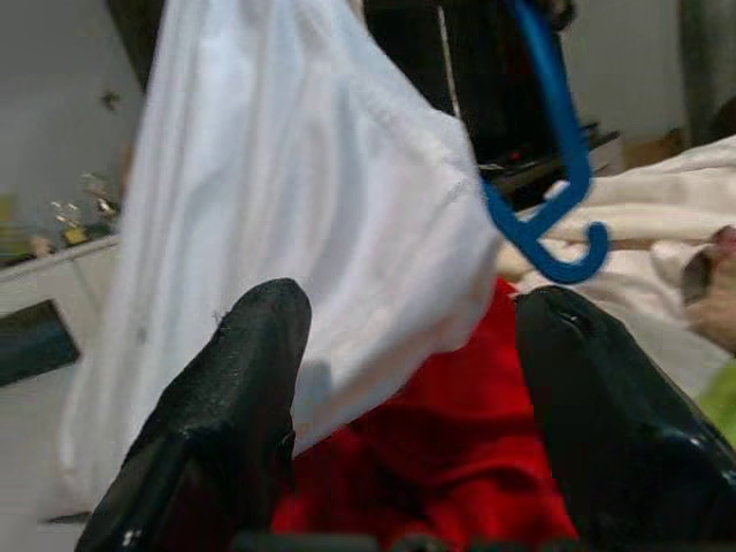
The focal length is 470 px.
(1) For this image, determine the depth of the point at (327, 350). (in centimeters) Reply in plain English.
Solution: From the lens, the point at (327, 350) is about 12.6 centimeters away.
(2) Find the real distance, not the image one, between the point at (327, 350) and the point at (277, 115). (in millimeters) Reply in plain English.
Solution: The distance separating the point at (327, 350) and the point at (277, 115) is roughly 97 millimeters.
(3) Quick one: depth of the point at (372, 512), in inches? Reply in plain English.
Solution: The point at (372, 512) has a depth from the camera of 7.9 inches.
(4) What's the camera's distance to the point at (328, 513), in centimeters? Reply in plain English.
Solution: The camera is separated from the point at (328, 513) by 19.8 centimeters.
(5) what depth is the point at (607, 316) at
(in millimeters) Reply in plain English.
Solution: The camera is separated from the point at (607, 316) by 79 millimeters.
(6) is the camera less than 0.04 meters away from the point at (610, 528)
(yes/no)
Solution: No.
